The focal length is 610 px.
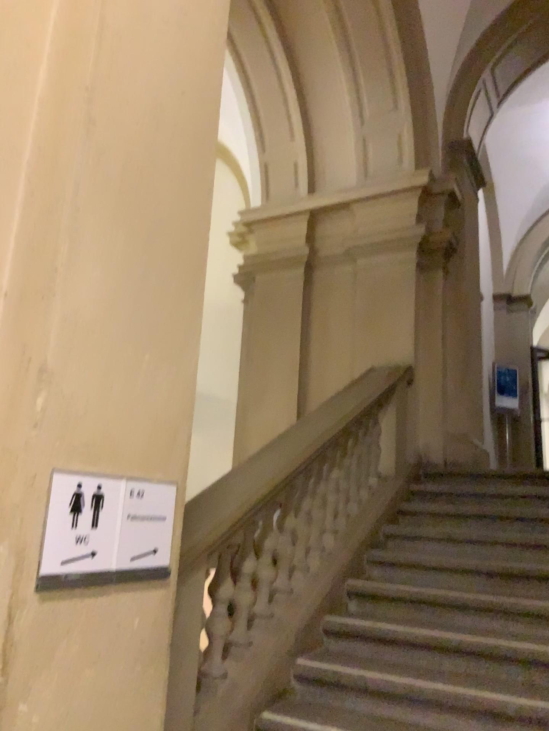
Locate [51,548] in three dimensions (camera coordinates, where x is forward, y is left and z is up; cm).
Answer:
(126, 46, -38)

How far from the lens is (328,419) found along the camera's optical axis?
12.5 ft

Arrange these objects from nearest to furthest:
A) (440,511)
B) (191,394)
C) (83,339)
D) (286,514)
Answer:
(83,339) → (191,394) → (286,514) → (440,511)

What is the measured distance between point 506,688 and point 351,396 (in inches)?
79.9

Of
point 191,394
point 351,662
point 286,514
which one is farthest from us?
point 286,514

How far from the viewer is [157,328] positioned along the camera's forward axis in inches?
63.8

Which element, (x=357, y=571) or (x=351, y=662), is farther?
(x=357, y=571)

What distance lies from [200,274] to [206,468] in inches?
54.7

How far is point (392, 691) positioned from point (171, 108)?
97.2 inches

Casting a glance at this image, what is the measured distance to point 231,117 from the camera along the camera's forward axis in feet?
6.90

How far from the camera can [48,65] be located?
1.52m

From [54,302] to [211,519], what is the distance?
1463mm

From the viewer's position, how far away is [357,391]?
4.26 m

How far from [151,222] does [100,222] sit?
7.9 inches

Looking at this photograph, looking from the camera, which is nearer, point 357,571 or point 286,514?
point 286,514

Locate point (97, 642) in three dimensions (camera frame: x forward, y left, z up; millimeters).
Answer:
(1369, 398, -624)

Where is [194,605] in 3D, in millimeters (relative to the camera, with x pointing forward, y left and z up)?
(2305, 305, -910)

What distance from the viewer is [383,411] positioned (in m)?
4.70

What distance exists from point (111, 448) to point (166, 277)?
1.63 ft

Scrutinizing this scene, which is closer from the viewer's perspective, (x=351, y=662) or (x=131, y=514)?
(x=131, y=514)

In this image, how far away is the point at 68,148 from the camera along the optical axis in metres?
1.42

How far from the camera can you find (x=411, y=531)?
155 inches

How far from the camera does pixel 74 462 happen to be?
134 centimetres
